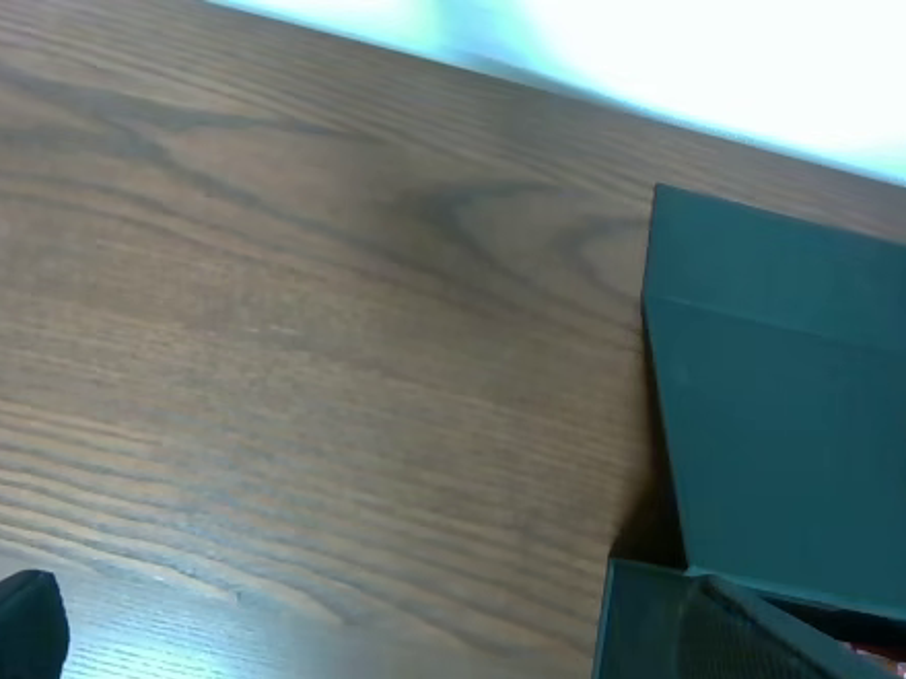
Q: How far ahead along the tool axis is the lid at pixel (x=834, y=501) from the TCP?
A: 21.9 cm.
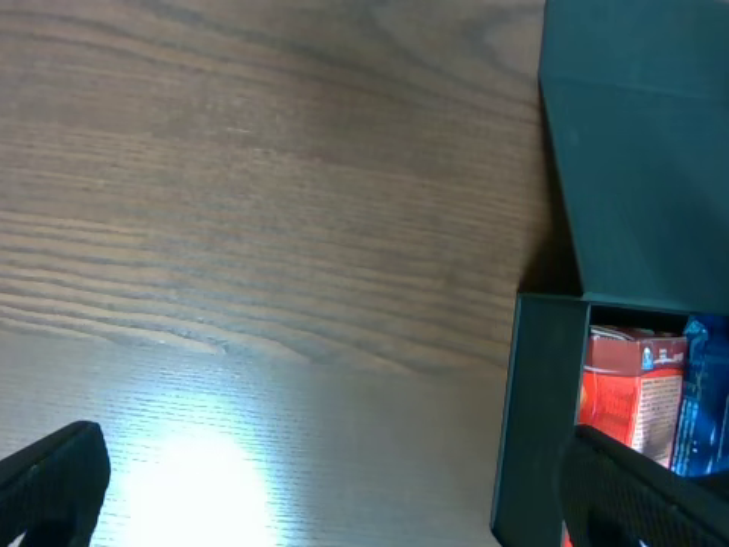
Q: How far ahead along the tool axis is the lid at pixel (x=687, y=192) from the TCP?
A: 25.4 cm.
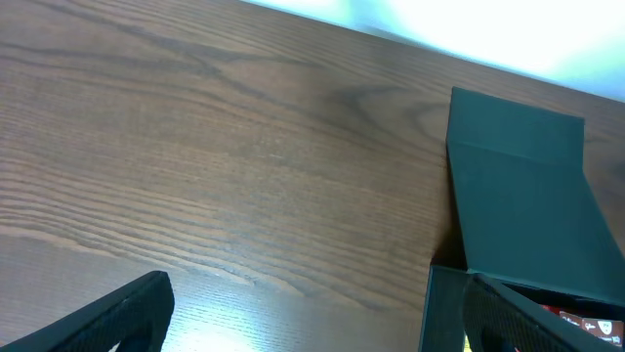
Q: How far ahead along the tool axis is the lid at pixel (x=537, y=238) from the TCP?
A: 21.8 cm.
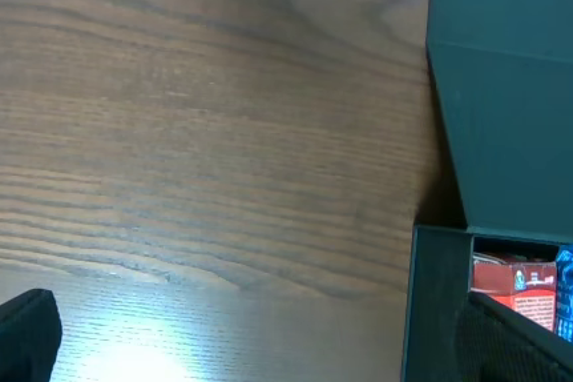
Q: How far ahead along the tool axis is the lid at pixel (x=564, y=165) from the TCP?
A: 23.0 cm.
